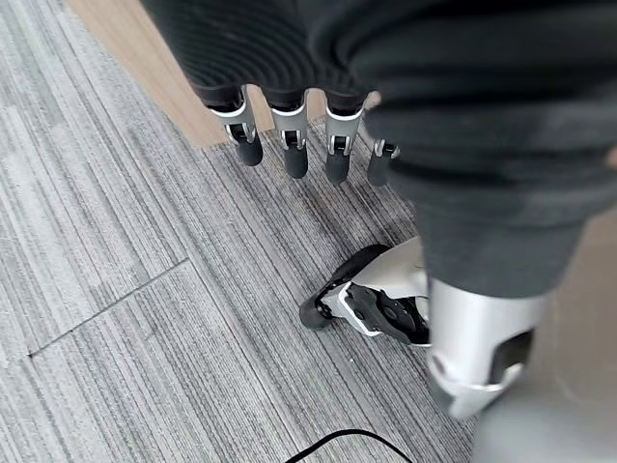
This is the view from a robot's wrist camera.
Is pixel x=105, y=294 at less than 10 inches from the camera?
nope
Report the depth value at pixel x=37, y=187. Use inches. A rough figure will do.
About 23 inches.
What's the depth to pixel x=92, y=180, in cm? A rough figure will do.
57 centimeters or so.
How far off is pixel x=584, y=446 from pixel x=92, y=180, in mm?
Estimated: 697 millimeters.
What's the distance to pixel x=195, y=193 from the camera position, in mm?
About 550 millimeters.
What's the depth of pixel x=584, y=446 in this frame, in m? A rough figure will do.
Estimated at 0.09 meters.
